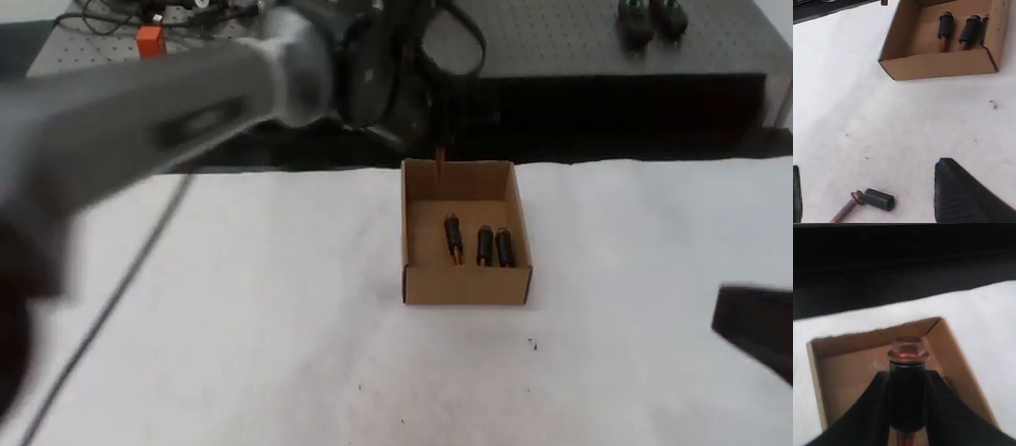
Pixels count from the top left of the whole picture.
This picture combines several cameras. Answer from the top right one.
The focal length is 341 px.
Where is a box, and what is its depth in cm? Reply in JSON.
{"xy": [943, 65], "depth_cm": 42.6}
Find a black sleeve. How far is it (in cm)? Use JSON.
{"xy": [880, 198], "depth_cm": 38.2}
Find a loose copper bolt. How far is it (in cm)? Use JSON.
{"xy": [838, 217], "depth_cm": 40.7}
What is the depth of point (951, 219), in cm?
8.1
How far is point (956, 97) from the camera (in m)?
0.414
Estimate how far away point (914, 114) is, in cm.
43.4
